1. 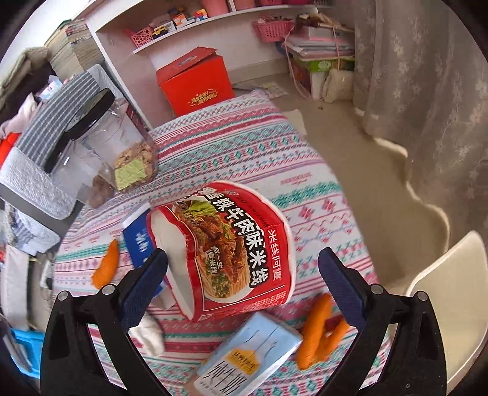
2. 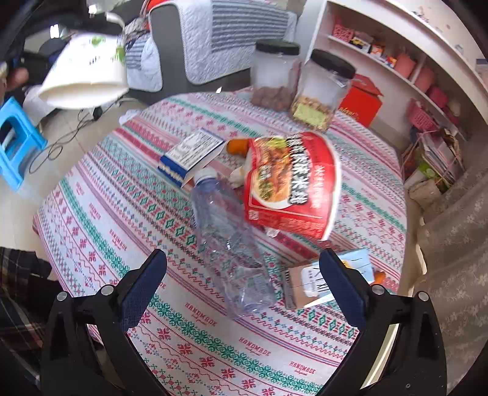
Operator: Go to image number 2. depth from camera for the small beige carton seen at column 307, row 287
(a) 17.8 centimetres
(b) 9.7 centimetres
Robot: (a)
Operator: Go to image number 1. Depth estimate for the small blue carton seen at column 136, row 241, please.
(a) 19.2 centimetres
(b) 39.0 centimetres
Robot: (a)
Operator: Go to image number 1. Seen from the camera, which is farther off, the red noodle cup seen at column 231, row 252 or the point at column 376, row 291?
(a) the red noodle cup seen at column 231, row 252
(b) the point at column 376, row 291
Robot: (a)
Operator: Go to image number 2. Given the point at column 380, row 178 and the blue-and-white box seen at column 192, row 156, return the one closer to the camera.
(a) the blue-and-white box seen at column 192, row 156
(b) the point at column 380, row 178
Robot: (a)
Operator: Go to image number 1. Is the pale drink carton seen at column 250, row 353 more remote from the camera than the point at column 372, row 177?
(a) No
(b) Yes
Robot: (a)
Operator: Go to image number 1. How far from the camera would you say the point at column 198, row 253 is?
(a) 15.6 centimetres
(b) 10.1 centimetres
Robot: (b)
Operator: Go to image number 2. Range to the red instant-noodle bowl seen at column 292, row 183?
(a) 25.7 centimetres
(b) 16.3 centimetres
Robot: (b)
